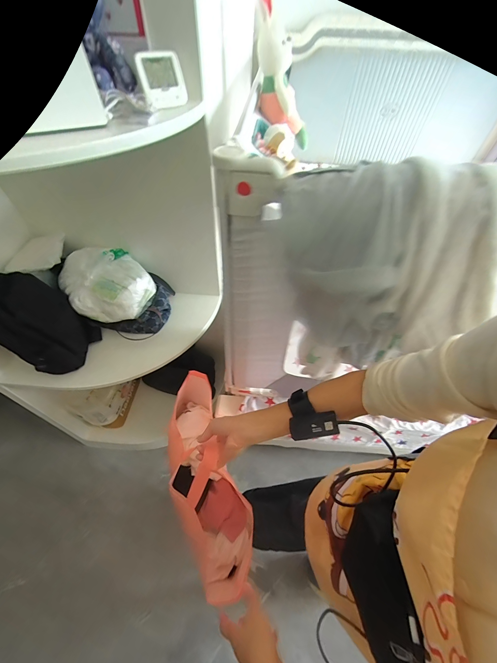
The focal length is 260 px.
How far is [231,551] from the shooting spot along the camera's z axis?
704 mm

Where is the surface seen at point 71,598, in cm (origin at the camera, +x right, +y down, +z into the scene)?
(-62.4, 94.2, 92.4)

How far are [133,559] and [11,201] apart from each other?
51.92 inches

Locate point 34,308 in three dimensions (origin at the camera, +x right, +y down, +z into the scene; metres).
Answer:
(-0.551, -0.060, 0.675)

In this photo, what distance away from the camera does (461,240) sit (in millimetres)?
360

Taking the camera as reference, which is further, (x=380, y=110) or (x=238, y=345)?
(x=380, y=110)

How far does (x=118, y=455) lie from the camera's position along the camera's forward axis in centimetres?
124.1

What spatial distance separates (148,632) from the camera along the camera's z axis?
0.90 meters

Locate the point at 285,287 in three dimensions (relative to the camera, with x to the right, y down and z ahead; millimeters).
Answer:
(73, -86, 515)

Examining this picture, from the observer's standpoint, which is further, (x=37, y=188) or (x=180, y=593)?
(x=180, y=593)

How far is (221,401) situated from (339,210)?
0.72 meters

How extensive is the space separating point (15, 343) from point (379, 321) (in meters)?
0.81

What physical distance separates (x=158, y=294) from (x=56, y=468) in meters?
1.06

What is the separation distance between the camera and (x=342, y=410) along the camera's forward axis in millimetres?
405

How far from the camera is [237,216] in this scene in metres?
0.41

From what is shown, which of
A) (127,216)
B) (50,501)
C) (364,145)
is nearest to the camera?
(127,216)

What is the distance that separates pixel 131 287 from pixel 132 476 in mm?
929

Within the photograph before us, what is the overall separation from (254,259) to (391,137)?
4.731 ft

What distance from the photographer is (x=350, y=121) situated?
164.4 centimetres

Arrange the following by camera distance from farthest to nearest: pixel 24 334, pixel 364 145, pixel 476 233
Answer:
pixel 364 145, pixel 24 334, pixel 476 233

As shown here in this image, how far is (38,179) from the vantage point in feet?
2.31

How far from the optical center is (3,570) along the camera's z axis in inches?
36.97

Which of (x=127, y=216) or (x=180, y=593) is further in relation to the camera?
(x=180, y=593)
